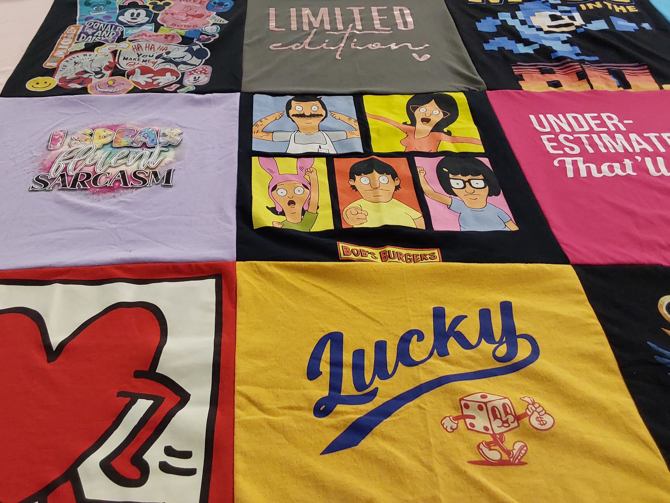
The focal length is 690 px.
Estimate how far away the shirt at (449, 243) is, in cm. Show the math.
Opposite edges: (237, 258), (568, 258)
Real span ≈ 43.5 cm
Span in the image = 568 - 237 = 331 px
Depth = focal length * real span / span in the image = 690 * 43.5 / 331 = 90.7 cm
